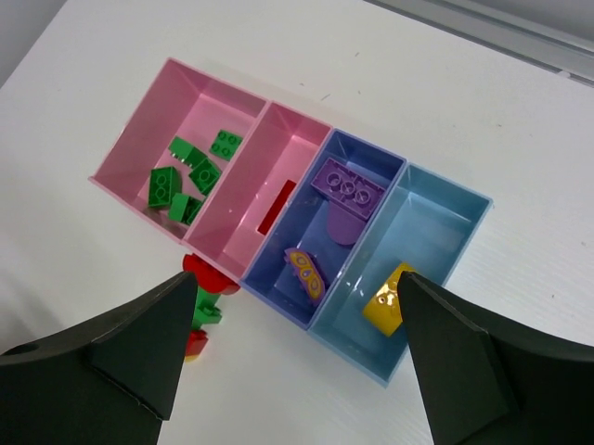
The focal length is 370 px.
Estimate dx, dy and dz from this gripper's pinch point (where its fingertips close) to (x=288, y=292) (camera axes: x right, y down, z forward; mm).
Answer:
(-13, 47, 231)

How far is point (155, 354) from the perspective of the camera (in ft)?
0.347

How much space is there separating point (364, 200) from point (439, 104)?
14.6cm

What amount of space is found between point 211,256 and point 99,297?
0.185 meters

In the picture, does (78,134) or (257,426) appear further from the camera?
(78,134)

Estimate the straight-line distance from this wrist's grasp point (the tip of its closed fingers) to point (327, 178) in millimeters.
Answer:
201

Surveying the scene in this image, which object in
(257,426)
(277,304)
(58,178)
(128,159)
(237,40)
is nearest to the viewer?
(277,304)

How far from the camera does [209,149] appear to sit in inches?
17.24

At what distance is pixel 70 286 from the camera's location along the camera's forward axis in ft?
1.529

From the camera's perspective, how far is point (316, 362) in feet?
1.177

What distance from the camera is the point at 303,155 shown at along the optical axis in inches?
16.18

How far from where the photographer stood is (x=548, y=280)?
32.0 centimetres

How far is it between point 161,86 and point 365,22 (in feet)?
0.828

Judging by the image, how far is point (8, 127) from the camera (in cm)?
57.2

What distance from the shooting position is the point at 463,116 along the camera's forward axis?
37.5 cm

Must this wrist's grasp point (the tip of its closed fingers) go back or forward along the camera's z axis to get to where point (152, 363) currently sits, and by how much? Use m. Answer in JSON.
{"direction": "back", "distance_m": 0.045}

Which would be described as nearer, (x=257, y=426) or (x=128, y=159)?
(x=257, y=426)

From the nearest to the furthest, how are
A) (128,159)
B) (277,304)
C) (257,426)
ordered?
(277,304), (257,426), (128,159)

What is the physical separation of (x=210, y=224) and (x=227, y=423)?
20.3cm

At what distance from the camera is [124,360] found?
3.46 inches

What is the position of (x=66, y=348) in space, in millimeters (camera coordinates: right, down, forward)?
(-48, 25, 74)

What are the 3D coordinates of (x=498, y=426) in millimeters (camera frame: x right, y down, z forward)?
(41, 42, 75)

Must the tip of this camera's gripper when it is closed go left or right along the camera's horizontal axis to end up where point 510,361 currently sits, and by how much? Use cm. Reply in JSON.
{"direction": "right", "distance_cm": 4.3}

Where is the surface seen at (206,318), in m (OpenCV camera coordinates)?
(-0.099, 0.093, 0.371)

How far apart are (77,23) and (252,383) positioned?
0.619 m

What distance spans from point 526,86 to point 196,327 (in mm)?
423

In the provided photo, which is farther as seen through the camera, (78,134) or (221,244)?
(78,134)
